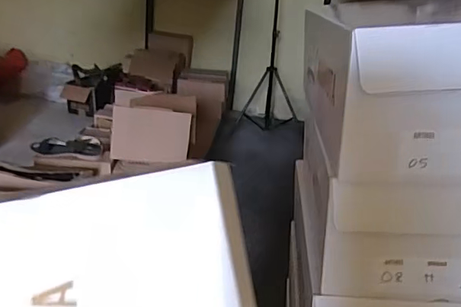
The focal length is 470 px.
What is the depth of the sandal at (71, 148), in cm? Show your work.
Edge pixels: (30, 147), (103, 148)
Physical span ≈ 25.8 cm
Span in pixels = √((103 - 30)² + (148 - 147)²) = 73 px
Distance from the camera = focal length × physical span / span in pixels = 470 × 25.8 / 73 = 166.1 cm
